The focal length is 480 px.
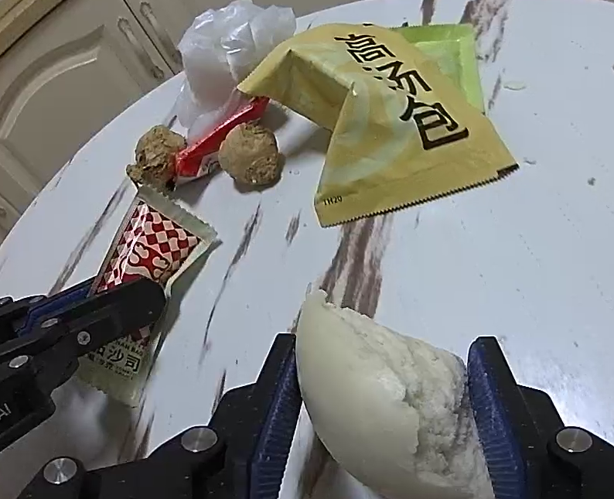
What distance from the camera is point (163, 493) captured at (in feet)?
0.222

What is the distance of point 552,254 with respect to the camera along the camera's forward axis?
0.134 metres

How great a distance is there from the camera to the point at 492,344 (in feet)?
0.353

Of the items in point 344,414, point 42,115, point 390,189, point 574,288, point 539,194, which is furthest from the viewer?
point 42,115

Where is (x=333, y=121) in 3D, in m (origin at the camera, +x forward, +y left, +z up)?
(0.183, -0.010, 0.050)

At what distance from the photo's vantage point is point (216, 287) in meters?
0.190

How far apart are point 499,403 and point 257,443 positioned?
0.156 ft

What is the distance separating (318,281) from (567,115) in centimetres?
11.5

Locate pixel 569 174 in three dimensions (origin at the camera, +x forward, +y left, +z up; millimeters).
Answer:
(146, -90, 26)

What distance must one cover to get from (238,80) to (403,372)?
155mm

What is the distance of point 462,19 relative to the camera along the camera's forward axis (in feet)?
0.741

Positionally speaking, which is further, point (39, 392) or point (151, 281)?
point (151, 281)

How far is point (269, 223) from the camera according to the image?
197 millimetres

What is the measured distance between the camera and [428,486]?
0.096 metres

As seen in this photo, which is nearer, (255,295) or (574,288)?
(574,288)

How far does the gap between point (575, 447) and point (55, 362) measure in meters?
0.157

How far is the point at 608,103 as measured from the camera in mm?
155

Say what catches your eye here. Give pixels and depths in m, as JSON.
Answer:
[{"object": "creased yellow snack packet", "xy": [403, 126], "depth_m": 0.158}, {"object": "torn white steamed bun", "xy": [387, 405], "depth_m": 0.095}]
